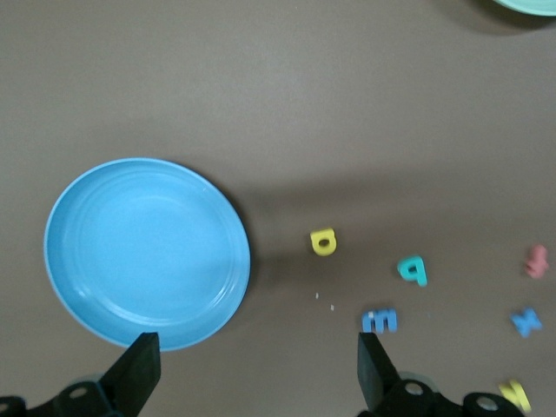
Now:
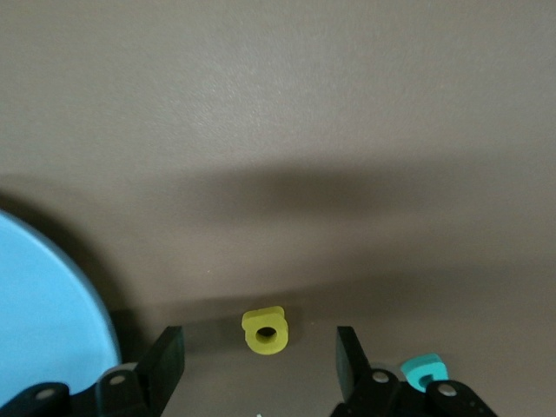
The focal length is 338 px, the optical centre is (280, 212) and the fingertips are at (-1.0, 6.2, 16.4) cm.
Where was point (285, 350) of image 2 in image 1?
[334, 253]
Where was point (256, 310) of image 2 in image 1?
[318, 229]
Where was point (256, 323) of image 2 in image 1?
[319, 236]
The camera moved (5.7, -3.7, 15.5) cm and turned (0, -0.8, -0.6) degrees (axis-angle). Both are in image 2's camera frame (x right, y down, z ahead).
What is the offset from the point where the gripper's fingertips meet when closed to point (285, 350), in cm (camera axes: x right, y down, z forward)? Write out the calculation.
Same point in image 1: (334, 253)
Lens distortion: small
Corrected for the turn = (334, 253) rotated by (0, 0.8, 0.6) degrees = (338, 254)
Disparity in y = 254 − 350 = -96 px
Pixels from centre = 254 − 212 = 42 px
Depth = (focal length × move down − pixels from centre × move ahead) ÷ disparity = (338 × (-3.7) − 42 × 15.5) ÷ (-96) = (-1250.6 − 651) ÷ (-96) = -1901.6 ÷ (-96) = 19.8 cm
Right of the camera = (x − centre x) × depth ÷ focal length = (285 − 280) × 19.8 ÷ 338 = 0.3 cm
Down from the camera = (y − centre y) × depth ÷ focal length = (350 − 212) × 19.8 ÷ 338 = 8.1 cm
From the fingertips = (right, down, depth) − fingertips = (0.3, 8.1, 19.8) − (-1.0, 6.2, 16.4) = (1.3, 1.9, 3.4) cm
If I closed now, would that point be between the fingertips? no
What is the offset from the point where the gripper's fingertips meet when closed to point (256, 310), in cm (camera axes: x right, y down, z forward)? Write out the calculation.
Same point in image 1: (318, 229)
Lens distortion: small
Corrected for the turn = (318, 229) rotated by (0, 0.8, 0.6) degrees = (323, 229)
Disparity in y = 229 − 310 = -81 px
Pixels from centre = 229 − 212 = 17 px
Depth = (focal length × move down − pixels from centre × move ahead) ÷ disparity = (338 × (-3.7) − 17 × 15.5) ÷ (-81) = (-1250.6 − 263.5) ÷ (-81) = -1514.1 ÷ (-81) = 18.7 cm
Right of the camera = (x − centre x) × depth ÷ focal length = (256 − 280) × 18.7 ÷ 338 = -1.3 cm
Down from the camera = (y − centre y) × depth ÷ focal length = (310 − 212) × 18.7 ÷ 338 = 5.4 cm
From the fingertips = (right, down, depth) − fingertips = (-1.3, 5.4, 18.7) − (-1.0, 6.2, 16.4) = (-0.3, -0.8, 2.3) cm
If I closed now, would that point be between the fingertips? no
